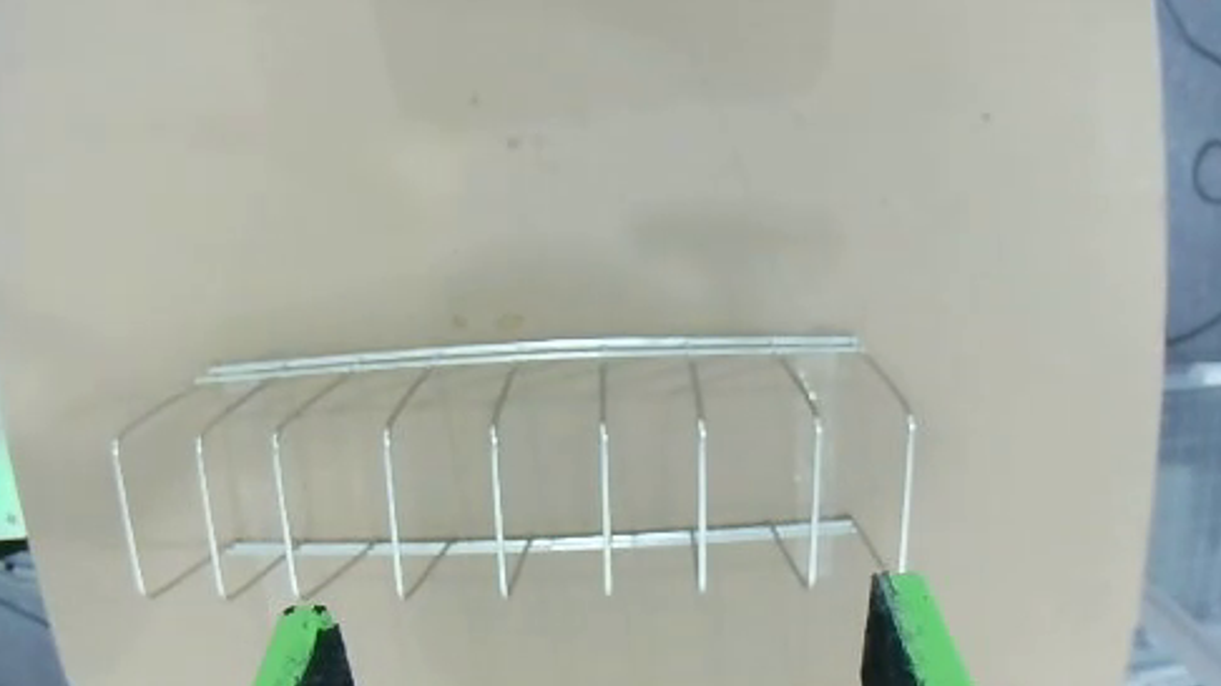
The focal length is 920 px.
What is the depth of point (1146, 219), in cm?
38.2
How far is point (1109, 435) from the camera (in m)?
0.41
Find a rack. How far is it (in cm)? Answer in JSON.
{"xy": [609, 451], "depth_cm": 41.0}
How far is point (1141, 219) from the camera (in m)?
0.38
